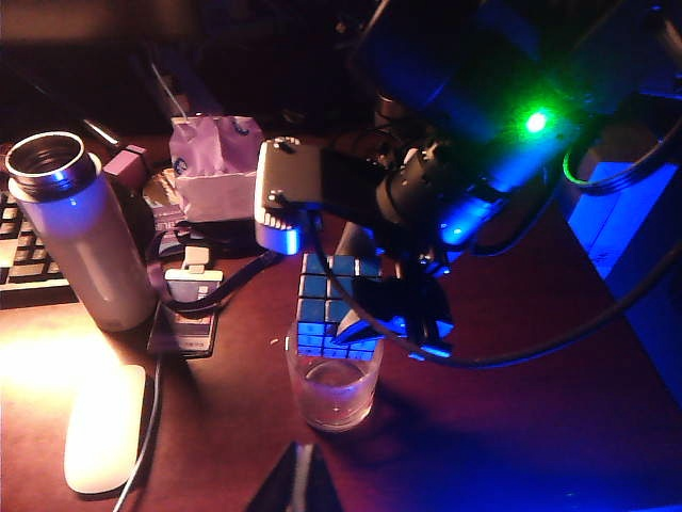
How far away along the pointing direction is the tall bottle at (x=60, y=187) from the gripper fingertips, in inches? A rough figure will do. The forward distance from the fingertips along the gripper's pointing direction to the tall bottle at (x=60, y=187) is 11 in.
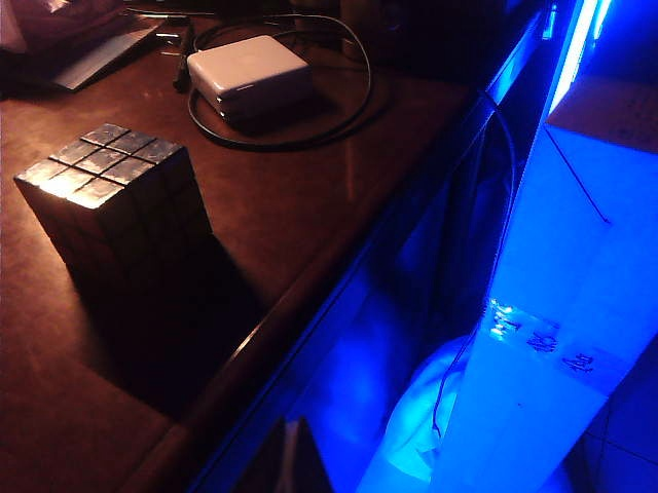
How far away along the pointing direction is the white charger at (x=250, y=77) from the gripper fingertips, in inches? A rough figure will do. The forward distance from the fingertips along the gripper's pointing direction to the white charger at (x=250, y=77) is 12 in.
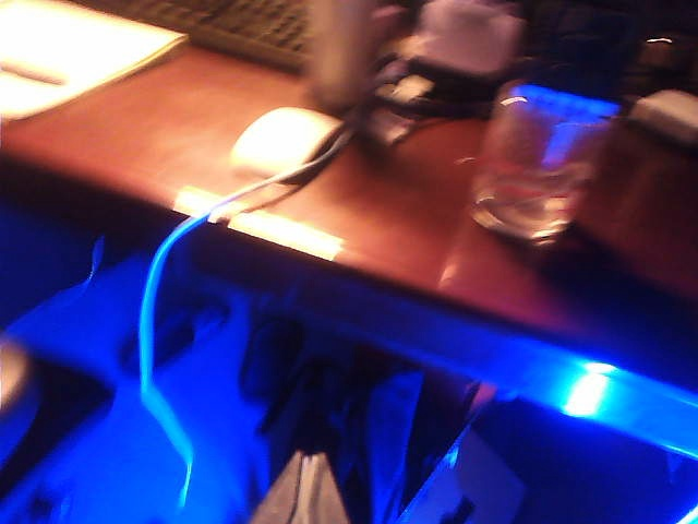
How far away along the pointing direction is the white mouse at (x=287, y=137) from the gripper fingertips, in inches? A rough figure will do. The forward distance from the fingertips along the gripper's pointing direction to the white mouse at (x=287, y=137) is 14 in.
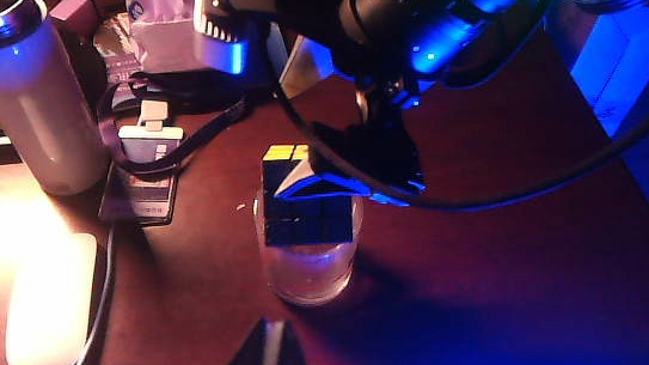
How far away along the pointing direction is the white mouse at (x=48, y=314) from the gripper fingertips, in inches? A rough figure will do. The forward distance from the fingertips along the gripper's pointing direction to the white mouse at (x=48, y=314) is 9 in.
